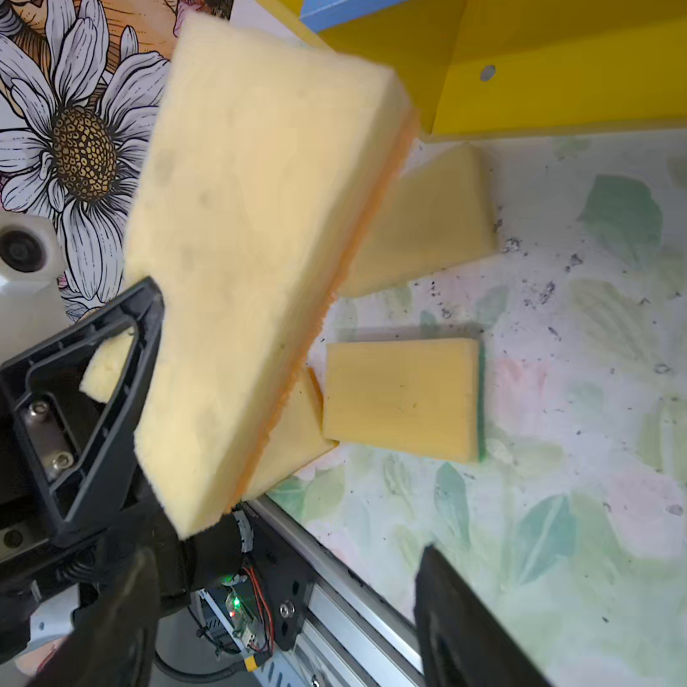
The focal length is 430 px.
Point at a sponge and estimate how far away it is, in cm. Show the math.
Position in the image: (286, 127)
Edge pixels: (172, 523), (308, 48)
Apparent size = √((308 − 172)² + (523 − 48)²) = 494 px
True size ≈ 11.5 cm
Depth = focal length × true size / apparent size = 430 × 11.5 / 494 = 10.0 cm
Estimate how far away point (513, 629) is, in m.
0.24
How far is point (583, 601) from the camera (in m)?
0.22
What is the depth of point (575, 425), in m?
0.23
